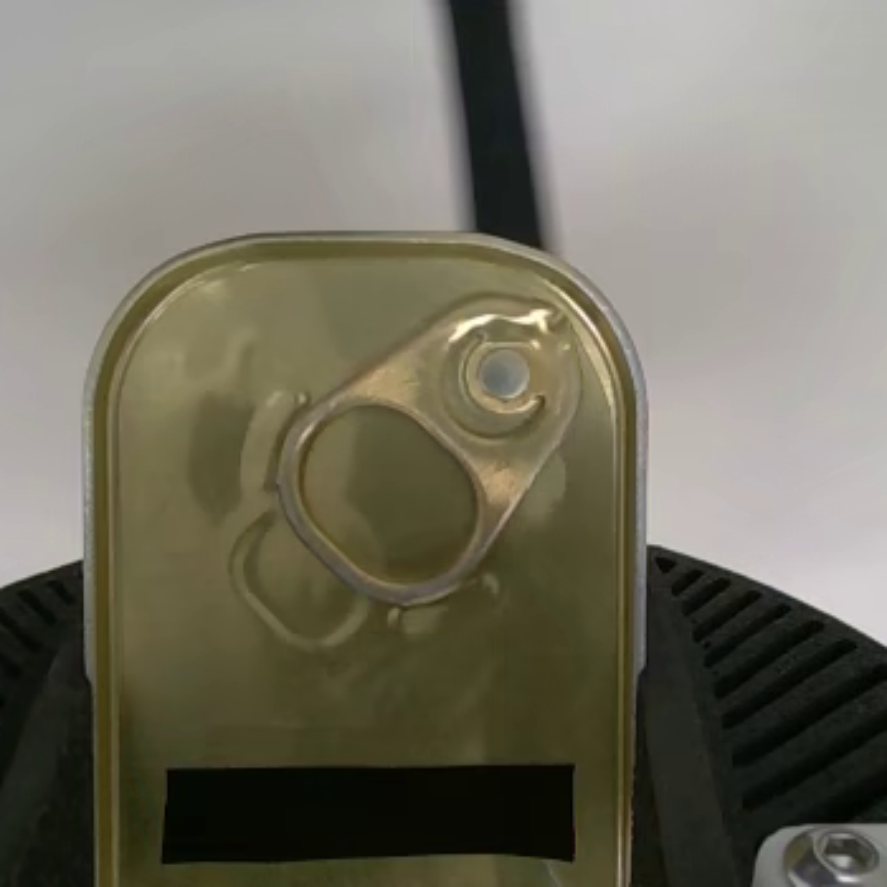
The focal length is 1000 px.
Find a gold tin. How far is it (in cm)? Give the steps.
Position in the image: (209, 667)
Opposite edges: (89, 676), (634, 676)
Size in the image = 634 - 89 = 545 px
Real size ≈ 5.2 cm
Distance from the camera = focal length × real size / size in the image = 1000 × 5.2 / 545 = 9.5 cm
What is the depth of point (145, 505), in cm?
9.4
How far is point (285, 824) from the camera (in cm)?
9.5
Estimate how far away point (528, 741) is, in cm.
9.5
